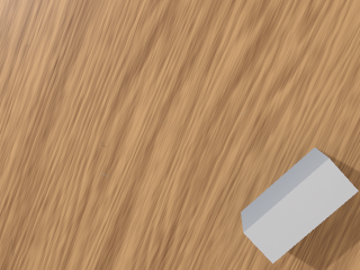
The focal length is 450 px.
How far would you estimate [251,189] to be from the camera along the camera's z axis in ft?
0.795

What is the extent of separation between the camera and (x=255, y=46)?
0.233 metres

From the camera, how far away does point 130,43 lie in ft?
0.784

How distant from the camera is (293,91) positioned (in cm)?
23.4
